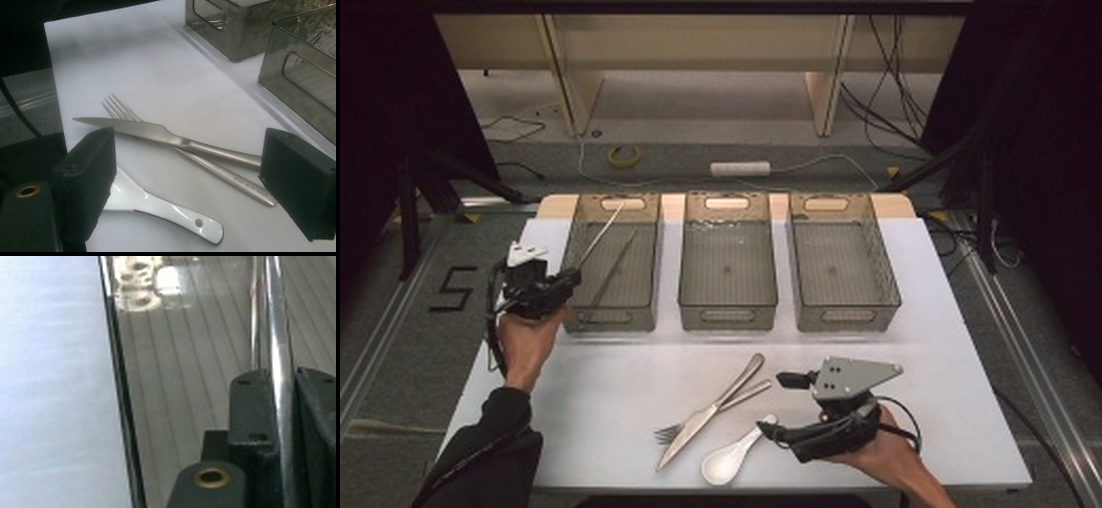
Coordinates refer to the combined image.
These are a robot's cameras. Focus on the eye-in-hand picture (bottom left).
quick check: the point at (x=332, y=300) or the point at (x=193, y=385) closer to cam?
point at (x=193, y=385)
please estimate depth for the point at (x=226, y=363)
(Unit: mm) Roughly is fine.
229
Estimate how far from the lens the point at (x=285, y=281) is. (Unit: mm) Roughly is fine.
268
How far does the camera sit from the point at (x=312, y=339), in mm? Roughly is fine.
239
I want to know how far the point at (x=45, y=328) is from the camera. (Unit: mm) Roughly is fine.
246
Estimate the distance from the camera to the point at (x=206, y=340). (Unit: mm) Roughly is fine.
238
